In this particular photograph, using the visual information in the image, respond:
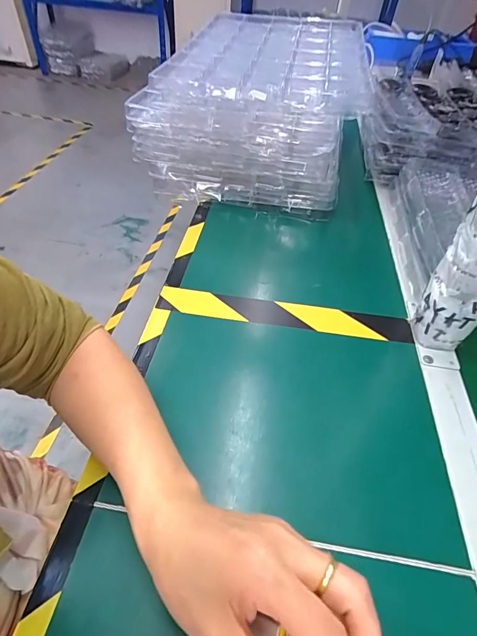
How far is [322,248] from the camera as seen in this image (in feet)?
1.980

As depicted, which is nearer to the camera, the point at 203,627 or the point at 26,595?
the point at 203,627

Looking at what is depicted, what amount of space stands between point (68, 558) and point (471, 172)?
731 mm

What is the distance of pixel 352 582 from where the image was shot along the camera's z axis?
0.590 feet

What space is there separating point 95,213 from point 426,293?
2.020 m

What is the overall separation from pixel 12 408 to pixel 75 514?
3.372ft

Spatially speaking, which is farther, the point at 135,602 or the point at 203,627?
the point at 135,602

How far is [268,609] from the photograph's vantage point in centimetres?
16.9

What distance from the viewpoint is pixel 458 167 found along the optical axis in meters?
0.612

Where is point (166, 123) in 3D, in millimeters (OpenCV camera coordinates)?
(-101, -275, 507)

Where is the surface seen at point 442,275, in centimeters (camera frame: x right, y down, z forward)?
(20.2, -4.3, 36.7)

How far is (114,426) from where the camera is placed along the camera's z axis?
0.265 metres

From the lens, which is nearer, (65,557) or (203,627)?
(203,627)

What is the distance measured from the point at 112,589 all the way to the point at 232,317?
264mm

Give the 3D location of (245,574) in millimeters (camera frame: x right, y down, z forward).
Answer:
(3, 118, 175)

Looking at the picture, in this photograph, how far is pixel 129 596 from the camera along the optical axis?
0.256 m

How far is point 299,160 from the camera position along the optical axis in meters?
0.518

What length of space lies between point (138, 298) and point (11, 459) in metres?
1.114

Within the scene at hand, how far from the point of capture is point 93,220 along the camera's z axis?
2012 millimetres

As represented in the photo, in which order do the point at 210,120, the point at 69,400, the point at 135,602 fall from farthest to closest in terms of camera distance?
the point at 210,120
the point at 69,400
the point at 135,602

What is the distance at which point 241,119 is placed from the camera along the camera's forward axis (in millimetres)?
504

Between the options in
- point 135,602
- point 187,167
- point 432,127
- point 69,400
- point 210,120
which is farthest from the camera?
point 432,127

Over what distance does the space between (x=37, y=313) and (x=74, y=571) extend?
0.183 meters
